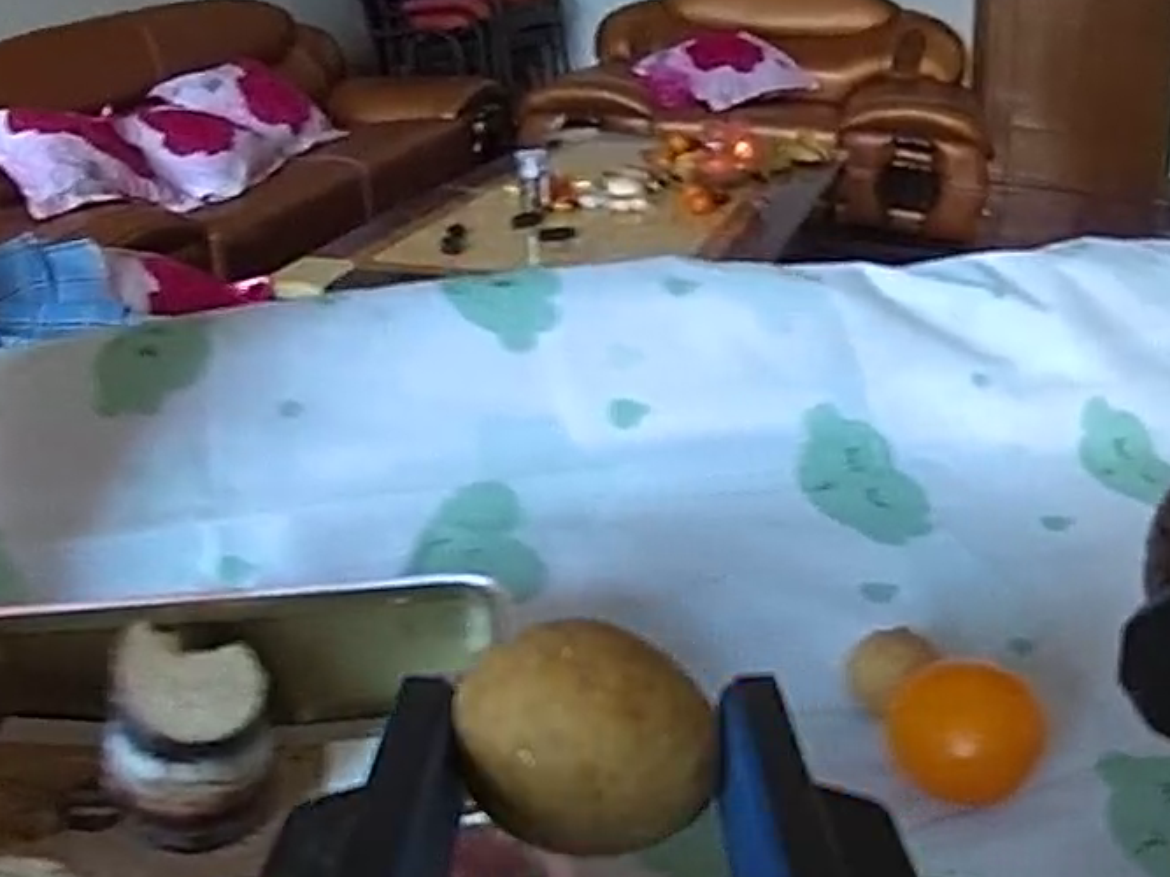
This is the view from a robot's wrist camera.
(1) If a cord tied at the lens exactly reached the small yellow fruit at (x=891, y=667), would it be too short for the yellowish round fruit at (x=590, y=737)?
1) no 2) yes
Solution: 1
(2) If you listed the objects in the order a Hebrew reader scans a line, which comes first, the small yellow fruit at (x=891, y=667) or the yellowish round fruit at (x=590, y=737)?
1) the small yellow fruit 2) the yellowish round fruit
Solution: 1
